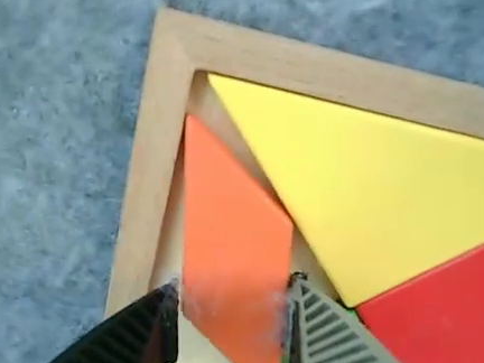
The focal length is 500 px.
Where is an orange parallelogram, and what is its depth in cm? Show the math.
Location: (238, 235)
Edges: (183, 257), (290, 258)
Apparent span = √((290 - 183)² + (258 - 257)²) = 107 px
Physical span ≈ 2.6 cm
Depth = focal length × physical span / apparent span = 500 × 2.6 / 107 = 12.1 cm
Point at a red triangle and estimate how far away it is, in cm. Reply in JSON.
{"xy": [456, 326], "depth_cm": 13.3}
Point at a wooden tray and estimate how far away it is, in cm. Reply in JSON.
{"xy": [145, 167], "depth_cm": 11.4}
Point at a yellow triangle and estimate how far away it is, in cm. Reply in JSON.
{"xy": [390, 201], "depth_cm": 11.7}
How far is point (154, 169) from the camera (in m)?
0.114
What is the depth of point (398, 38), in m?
0.111
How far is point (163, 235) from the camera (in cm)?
12.6
